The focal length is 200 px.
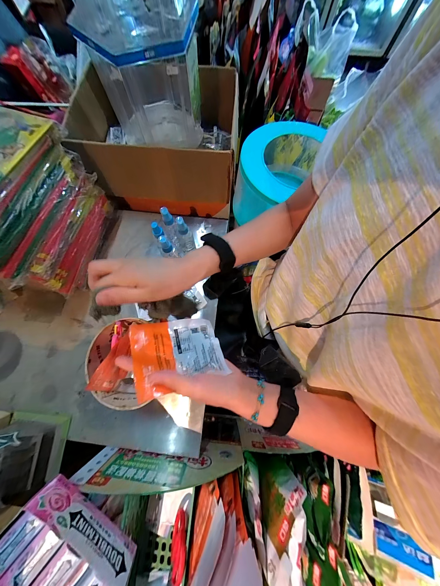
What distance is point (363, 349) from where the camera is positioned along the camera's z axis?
172 millimetres

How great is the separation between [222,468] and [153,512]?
191 mm

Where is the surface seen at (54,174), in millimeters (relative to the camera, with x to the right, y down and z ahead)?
(-326, -233, 387)

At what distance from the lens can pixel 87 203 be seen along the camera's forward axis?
1.519 feet

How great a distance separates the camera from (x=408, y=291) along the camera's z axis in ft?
0.473

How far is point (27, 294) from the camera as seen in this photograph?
0.526m

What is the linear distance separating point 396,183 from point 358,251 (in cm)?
5.5

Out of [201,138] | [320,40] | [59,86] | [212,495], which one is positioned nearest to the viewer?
[212,495]

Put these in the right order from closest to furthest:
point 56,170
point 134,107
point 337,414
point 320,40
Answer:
point 337,414 < point 56,170 < point 134,107 < point 320,40

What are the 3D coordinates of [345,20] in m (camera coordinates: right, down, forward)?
(0.746, -1.619, 1.168)

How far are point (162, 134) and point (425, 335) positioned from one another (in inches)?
28.41

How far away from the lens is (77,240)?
458mm

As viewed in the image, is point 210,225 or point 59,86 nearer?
point 210,225

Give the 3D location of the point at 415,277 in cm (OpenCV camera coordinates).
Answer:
(14.0, -1.1, 14.1)

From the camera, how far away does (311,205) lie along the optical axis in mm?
272

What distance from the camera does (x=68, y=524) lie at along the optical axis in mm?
255

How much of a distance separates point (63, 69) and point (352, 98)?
189.4 cm

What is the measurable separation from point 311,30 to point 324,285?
5.962ft

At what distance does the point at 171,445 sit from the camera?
0.425 metres

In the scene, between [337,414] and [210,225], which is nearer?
[337,414]

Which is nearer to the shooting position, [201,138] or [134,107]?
[134,107]

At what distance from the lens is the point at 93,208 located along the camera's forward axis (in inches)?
18.97

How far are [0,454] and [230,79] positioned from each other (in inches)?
36.93
